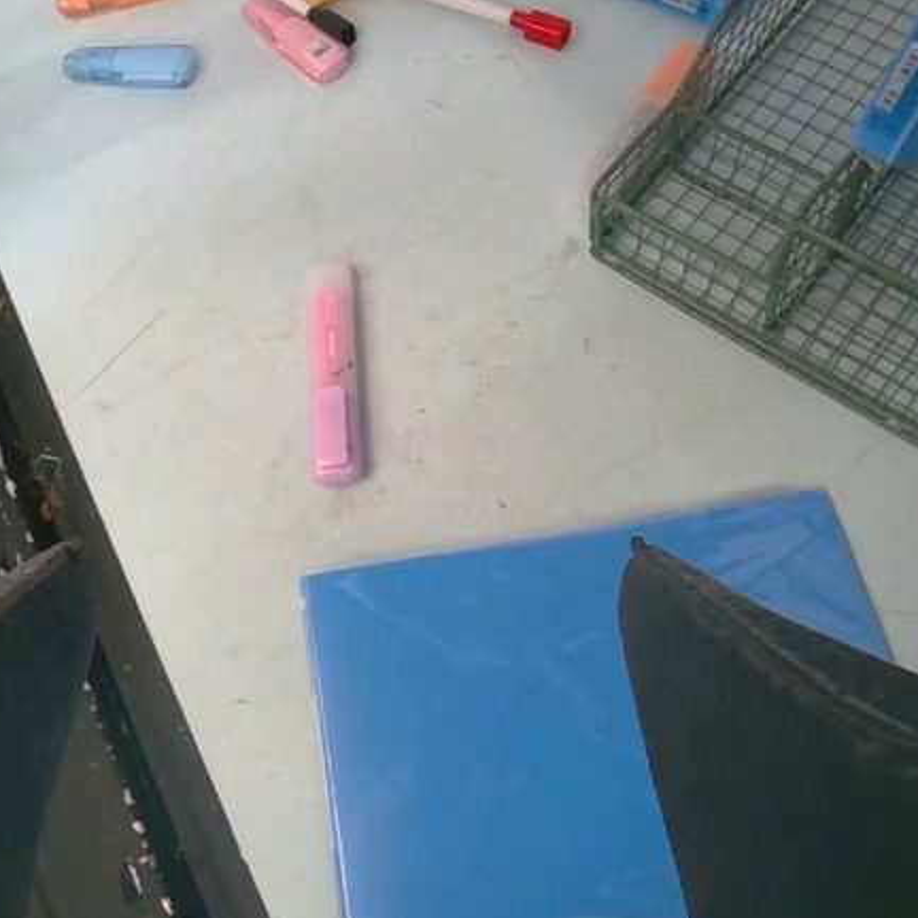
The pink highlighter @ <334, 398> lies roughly 0.283 metres from the fingertips.
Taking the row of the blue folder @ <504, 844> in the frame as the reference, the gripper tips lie above it.
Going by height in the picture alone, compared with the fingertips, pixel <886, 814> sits lower.
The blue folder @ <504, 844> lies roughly 0.242 metres from the fingertips.
